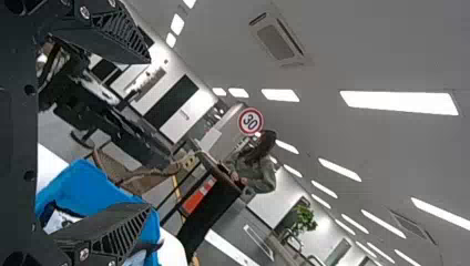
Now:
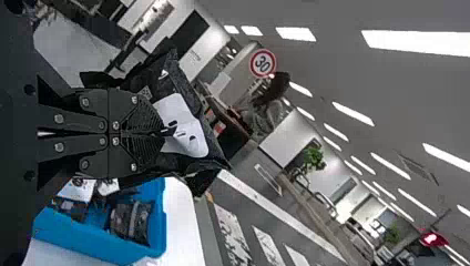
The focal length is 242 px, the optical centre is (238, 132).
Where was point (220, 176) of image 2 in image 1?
[207, 239]
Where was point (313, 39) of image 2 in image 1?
[296, 99]
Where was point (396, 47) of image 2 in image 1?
[373, 106]
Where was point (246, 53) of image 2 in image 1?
[233, 113]
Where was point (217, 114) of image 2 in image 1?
[208, 169]
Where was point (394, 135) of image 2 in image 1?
[382, 191]
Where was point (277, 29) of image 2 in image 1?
[263, 91]
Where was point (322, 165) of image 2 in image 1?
[313, 225]
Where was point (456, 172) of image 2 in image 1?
[449, 228]
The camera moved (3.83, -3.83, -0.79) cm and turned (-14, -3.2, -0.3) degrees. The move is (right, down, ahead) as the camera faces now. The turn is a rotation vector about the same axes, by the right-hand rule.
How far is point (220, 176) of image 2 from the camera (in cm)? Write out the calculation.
Same point in image 1: (207, 239)
Lens distortion: small
With the camera's turn undone = (207, 239) rotated by (14, 3.2, 0.3) degrees = (222, 174)
Disparity in x = 222 - 220 = 2 px, too small to triangulate
Depth: about 402.3 cm
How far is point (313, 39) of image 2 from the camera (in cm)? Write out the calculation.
Same point in image 1: (296, 99)
Lens distortion: small
With the camera's turn undone = (296, 99) rotated by (14, 3.2, 0.3) degrees = (315, 35)
Disparity in y = 35 - 39 = -4 px, too small to triangulate
Depth: about 389.6 cm
